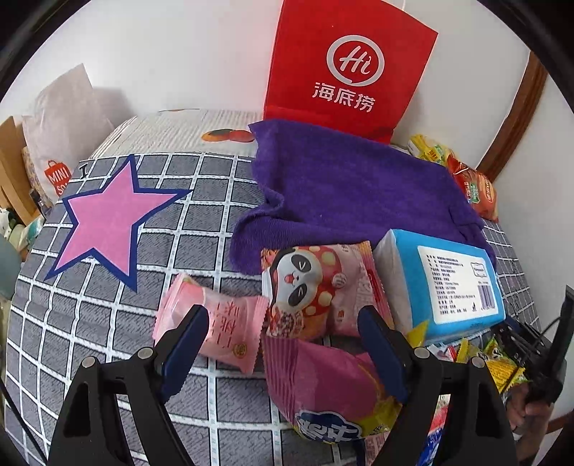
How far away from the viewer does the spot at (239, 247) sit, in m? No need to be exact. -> Approx. 0.17m
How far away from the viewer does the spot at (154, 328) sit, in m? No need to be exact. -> Approx. 0.13m
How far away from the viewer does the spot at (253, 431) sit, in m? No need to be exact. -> Approx. 0.11m
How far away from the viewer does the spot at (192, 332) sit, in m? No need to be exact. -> Approx. 0.09m
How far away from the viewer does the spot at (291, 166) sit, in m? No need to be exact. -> Approx. 0.26m
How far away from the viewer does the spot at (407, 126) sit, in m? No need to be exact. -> Approx. 0.40m
